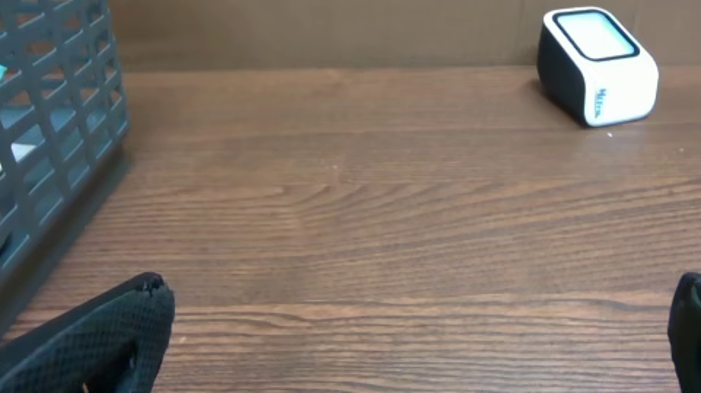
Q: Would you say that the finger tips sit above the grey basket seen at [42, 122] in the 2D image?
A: no
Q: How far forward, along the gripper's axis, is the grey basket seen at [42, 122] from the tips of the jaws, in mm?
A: 189mm
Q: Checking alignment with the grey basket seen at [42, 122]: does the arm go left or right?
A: left
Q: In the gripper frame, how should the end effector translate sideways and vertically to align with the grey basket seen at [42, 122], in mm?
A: left: 226mm and down: 49mm
